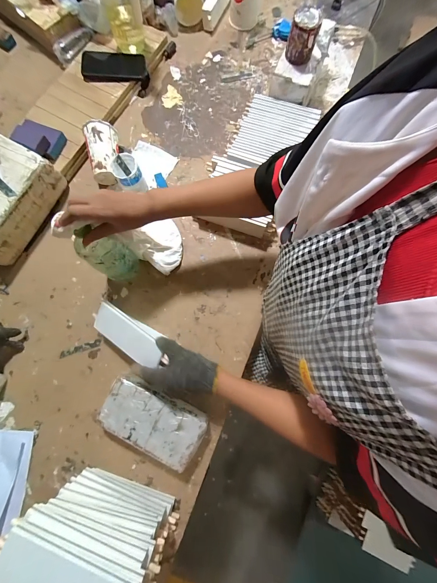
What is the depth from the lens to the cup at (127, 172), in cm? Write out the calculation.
Opposite edges: (118, 153), (137, 191)
Physical size parallel to the image plane ≈ 10.5 cm
Size in the image = √((137 - 118)² + (191 - 153)²) = 42 px
Focal length ≈ 240 px
Depth = focal length × physical size / size in the image = 240 × 10.5 / 42 = 60.0 cm
